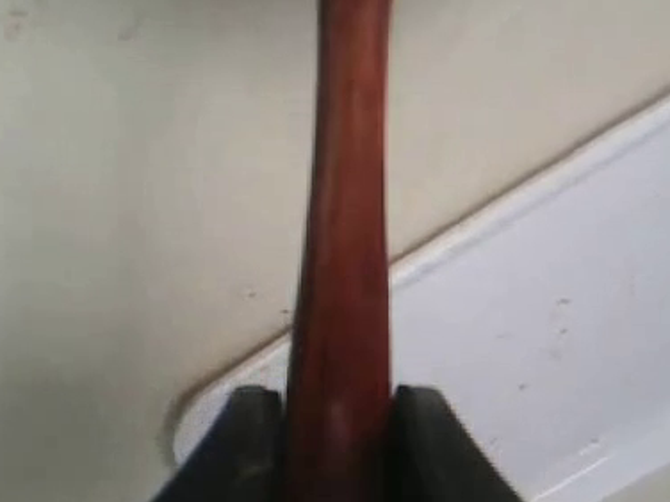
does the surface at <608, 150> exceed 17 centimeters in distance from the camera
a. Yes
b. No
a
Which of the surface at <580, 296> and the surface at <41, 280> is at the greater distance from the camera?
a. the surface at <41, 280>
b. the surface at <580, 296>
b
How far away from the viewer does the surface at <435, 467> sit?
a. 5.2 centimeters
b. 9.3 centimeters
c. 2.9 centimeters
b
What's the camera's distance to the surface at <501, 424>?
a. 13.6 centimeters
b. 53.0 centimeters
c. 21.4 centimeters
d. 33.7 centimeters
d
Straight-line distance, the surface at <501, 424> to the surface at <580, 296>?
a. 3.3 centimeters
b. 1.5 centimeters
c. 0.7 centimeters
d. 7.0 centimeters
d
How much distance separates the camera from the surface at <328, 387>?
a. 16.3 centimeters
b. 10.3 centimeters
b
